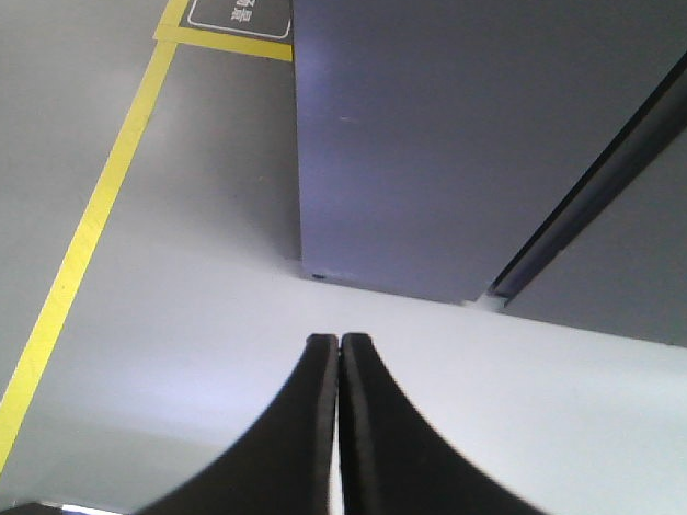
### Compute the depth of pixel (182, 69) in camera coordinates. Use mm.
1405mm from the camera.

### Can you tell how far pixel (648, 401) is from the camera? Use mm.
I'd estimate 1082mm.

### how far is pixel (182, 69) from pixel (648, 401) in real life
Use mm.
1305mm

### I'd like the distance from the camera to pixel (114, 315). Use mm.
It's 1130mm away.

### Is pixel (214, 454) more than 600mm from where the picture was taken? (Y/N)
Y

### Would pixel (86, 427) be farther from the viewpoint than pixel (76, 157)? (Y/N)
N

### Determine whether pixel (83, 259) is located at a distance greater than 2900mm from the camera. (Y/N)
N

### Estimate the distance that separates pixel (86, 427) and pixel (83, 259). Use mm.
That's roughly 355mm.

